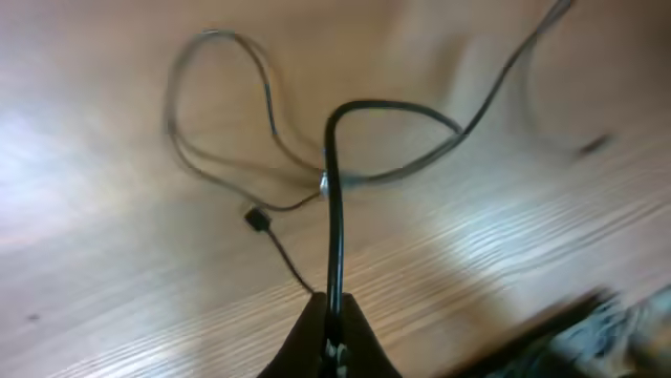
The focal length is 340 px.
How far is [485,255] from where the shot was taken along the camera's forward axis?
42.3 centimetres

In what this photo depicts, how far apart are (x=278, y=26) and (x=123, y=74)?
0.446 ft

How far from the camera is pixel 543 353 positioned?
445 millimetres

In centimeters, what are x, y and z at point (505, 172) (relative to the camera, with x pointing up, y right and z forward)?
(2.0, 20.3, 40.6)

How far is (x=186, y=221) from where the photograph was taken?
314 mm

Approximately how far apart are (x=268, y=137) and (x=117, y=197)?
0.14 metres

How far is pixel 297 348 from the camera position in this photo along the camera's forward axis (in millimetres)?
63

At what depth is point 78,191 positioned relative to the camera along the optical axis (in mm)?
285

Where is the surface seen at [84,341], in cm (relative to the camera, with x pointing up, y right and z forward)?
(-14.0, -23.2, 31.0)

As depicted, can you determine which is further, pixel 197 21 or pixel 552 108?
pixel 552 108

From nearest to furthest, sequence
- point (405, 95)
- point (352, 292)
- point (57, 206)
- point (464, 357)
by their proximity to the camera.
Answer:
point (57, 206), point (405, 95), point (352, 292), point (464, 357)

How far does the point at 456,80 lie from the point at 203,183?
0.28 metres

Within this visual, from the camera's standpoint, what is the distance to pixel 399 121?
1.164 feet

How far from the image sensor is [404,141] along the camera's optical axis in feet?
1.18

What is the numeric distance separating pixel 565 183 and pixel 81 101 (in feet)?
1.75

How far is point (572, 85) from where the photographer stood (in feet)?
1.34

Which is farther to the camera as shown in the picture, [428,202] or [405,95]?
[428,202]

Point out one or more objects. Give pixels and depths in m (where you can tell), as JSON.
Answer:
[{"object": "black cable", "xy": [336, 231]}, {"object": "small plug", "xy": [257, 218], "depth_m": 0.332}]
